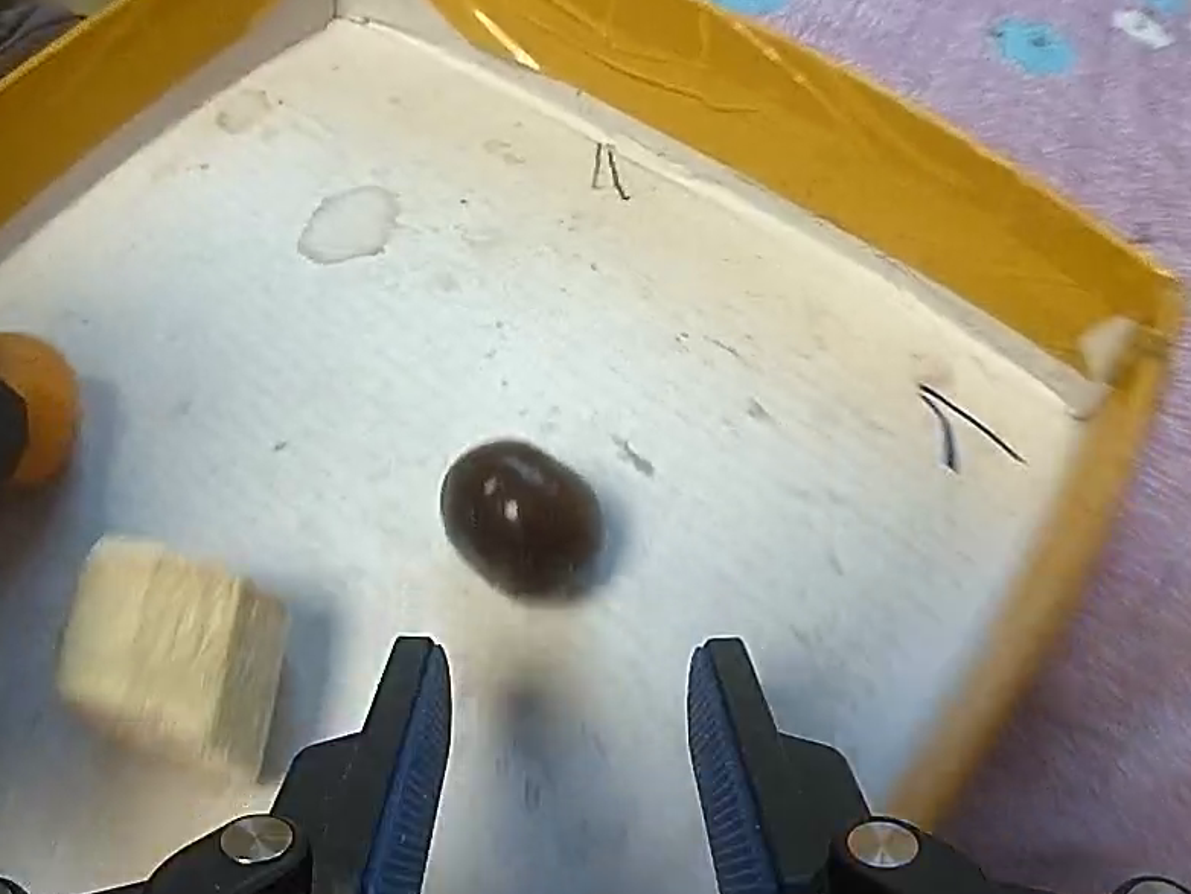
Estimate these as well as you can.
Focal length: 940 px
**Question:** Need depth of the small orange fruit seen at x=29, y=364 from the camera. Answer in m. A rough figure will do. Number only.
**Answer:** 0.16

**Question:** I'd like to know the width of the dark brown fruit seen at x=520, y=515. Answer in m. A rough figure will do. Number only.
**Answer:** 0.03

